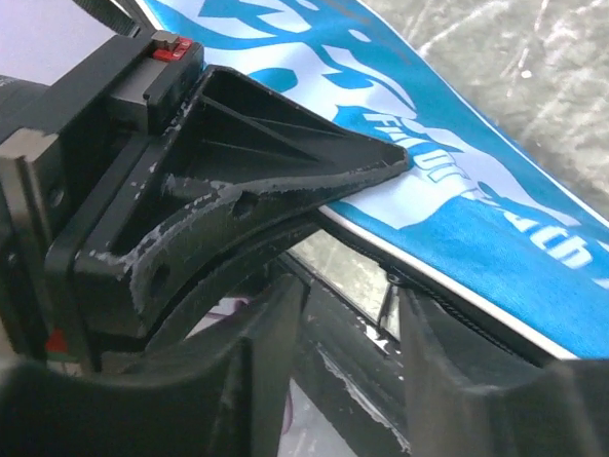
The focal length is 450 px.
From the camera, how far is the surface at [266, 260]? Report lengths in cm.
14.9
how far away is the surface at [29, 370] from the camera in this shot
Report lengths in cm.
3.7
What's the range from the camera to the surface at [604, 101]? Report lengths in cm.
28.3
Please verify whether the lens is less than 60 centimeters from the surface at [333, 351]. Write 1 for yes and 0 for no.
1
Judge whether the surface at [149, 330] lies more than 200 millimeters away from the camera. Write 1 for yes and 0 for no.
0
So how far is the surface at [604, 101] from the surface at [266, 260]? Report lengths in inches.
10.9
